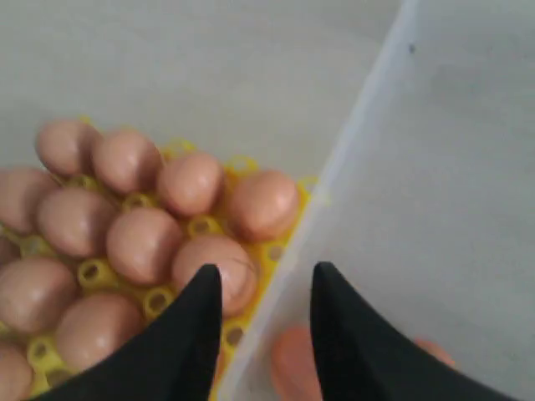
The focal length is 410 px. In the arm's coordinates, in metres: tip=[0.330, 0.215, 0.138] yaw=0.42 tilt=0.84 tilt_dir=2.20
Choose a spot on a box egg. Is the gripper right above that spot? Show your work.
Box egg: pixel (292, 368)
Going straight down, the gripper lands at: (305, 334)
Error right in the picture ≈ -0.007 m
Error up in the picture ≈ -0.016 m
Picture right, in the arm's axes = (cos(yaw), sin(yaw)) = (cos(0.42), sin(0.42)) = (0.913, 0.408)
Picture up, in the arm's axes = (-sin(yaw), cos(yaw)) = (-0.408, 0.913)
Move = error right * picture right + error up * picture up = -0.007 * (0.913, 0.408) + (-0.016) * (-0.408, 0.913) = (0.000, -0.017) m
Target = tip + move = (0.330, 0.215) + (0.000, -0.017) = (0.330, 0.198) m
Length of the move = sqrt(0.000^2 + (-0.017)^2) = 0.017 m
Lined up (within 0.02 m)? 0.017 < 0.02, so yes
